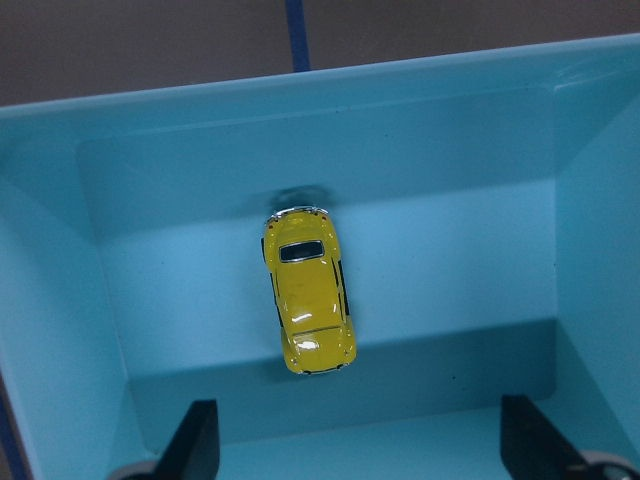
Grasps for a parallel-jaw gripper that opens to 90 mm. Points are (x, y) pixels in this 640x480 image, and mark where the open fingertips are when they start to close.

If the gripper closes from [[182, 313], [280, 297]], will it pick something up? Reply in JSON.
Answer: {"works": false, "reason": "finger_hits_object"}

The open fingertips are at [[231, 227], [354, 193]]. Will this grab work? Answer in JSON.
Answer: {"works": false, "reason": "off_balance"}

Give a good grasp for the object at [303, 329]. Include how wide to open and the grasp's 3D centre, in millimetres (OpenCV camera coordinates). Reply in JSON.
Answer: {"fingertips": [[260, 295], [357, 277]], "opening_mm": 64, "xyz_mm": [-11, 32, 296]}

